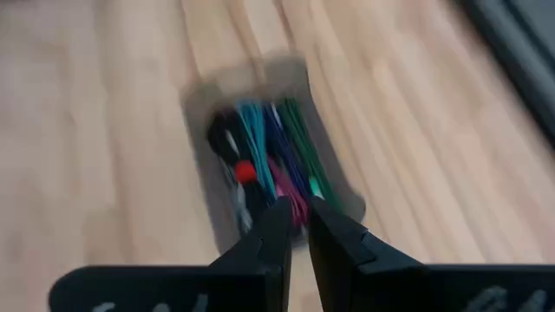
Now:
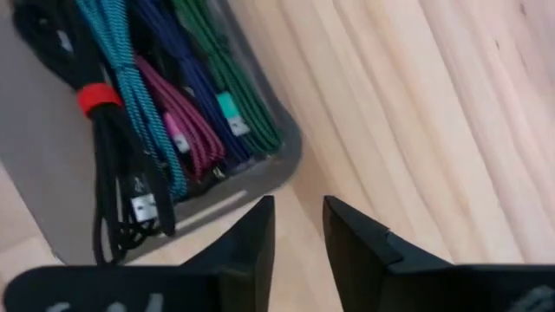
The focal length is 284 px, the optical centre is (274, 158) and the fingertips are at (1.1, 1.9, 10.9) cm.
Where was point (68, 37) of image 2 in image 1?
[234, 141]
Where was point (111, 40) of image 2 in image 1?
[255, 142]
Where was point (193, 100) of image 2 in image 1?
[292, 178]
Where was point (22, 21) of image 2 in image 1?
[213, 134]
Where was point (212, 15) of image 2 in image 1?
[309, 134]
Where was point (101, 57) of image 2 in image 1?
[249, 154]
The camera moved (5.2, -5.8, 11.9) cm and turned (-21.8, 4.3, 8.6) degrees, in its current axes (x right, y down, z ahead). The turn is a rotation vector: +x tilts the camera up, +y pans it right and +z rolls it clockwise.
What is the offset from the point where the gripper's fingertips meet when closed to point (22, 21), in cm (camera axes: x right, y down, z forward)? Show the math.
Match in image 1: (213, 134)
Lens distortion: small
With the camera's turn undone = (213, 134) rotated by (21.8, -4.3, -8.6) degrees = (170, 27)
Parallax in x = 170 - 22 = 148 px
Pixels from centre = 170 - 274 = -104 px
Depth = (focal length × move right - pixels from centre × move ahead) / parallax = (284 × 5.2 - (-104) × 11.9) / 148 = (1476.8 - (-1237.6)) / 148 = 2714.4 / 148 = 18.3 cm
Right of the camera ≈ -16.4 cm
Down from the camera ≈ -9.0 cm
Offset = (right, down, depth) - fingertips = (-16.4, -9.0, 18.3) - (1.1, 1.9, 10.9) = (-17.5, -10.9, 7.4) cm
Between the fingers? no
